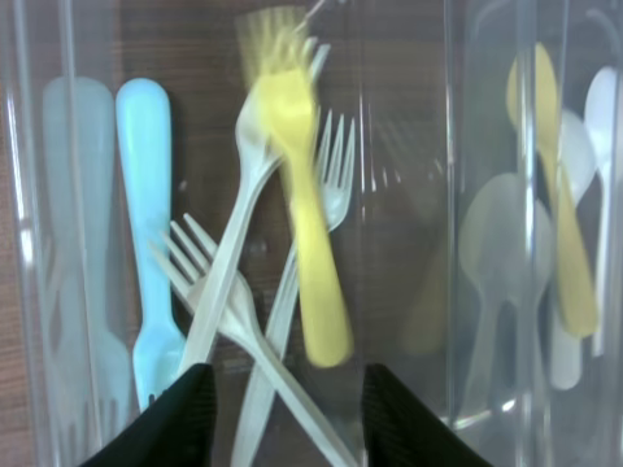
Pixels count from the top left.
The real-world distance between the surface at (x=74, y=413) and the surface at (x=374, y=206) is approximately 0.17 m.
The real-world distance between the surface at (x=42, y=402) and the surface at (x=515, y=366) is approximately 0.24 m.
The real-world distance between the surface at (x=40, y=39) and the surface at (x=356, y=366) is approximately 0.21 m.
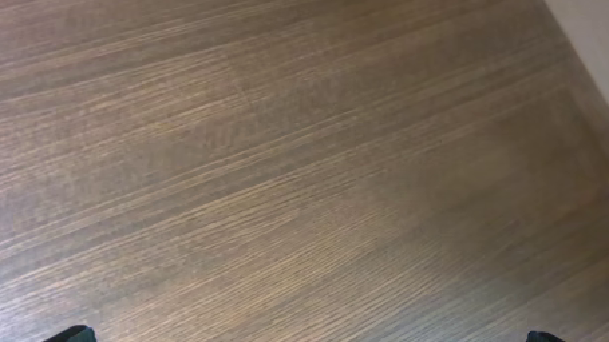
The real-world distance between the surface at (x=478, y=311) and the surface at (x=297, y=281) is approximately 0.15 m.
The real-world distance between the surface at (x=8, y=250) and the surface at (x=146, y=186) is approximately 0.10 m.
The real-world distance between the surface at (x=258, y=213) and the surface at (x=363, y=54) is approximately 0.17 m.
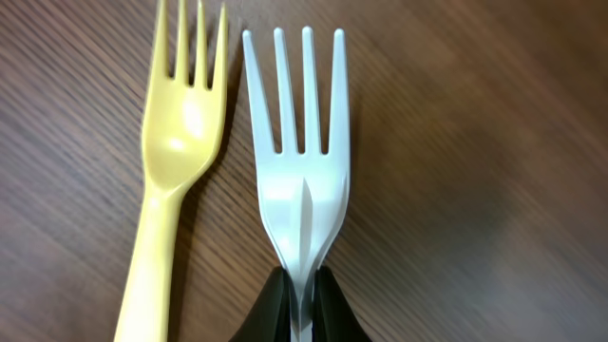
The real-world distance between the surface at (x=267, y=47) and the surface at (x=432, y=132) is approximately 0.06 m.
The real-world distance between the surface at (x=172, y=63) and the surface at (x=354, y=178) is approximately 0.07 m.
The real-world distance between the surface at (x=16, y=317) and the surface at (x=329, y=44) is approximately 0.16 m.
